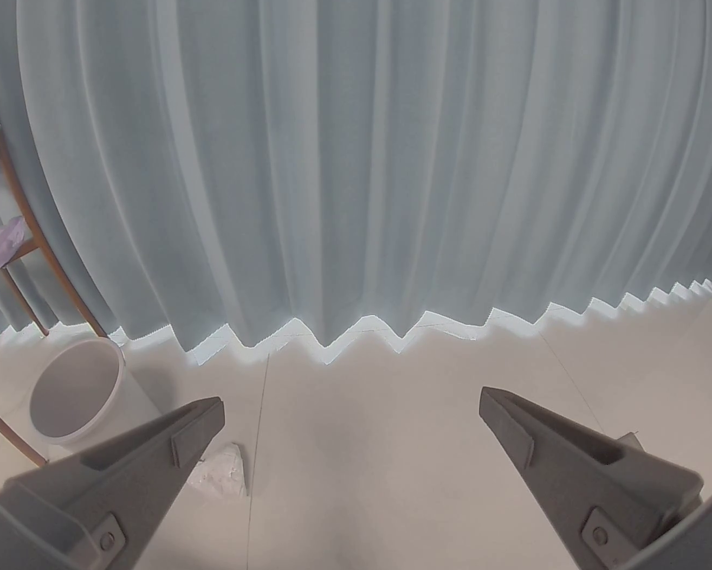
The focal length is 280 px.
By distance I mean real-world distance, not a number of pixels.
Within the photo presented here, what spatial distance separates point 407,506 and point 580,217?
2.307ft

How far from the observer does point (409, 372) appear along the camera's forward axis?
75.2cm

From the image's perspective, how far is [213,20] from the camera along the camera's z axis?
0.301 m

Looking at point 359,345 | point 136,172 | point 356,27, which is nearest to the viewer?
point 356,27

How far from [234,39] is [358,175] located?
0.328m

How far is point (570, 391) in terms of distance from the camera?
57.3 cm

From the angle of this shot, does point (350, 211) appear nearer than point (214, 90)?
No

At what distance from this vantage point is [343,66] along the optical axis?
0.377m

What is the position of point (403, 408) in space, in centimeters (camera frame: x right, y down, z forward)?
(11.6, 30.5, 66.4)

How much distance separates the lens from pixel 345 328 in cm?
79.9

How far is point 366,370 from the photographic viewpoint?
757mm

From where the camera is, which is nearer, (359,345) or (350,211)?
(350,211)

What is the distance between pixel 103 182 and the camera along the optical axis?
1.487 ft

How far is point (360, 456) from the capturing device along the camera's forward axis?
0.569 metres

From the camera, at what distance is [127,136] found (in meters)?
0.394

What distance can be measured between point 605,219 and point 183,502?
3.666 ft

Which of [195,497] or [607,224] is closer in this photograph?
[195,497]

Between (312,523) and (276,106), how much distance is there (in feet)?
2.520

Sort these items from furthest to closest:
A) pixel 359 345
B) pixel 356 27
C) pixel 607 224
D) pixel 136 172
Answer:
1. pixel 359 345
2. pixel 607 224
3. pixel 136 172
4. pixel 356 27

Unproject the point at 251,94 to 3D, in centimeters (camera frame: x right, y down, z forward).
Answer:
(-18.5, -33.1, 41.4)

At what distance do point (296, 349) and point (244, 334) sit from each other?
0.163 m

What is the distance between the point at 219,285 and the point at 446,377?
2.041 ft

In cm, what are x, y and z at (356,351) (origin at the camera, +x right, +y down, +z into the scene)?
(0.1, 19.2, 81.2)
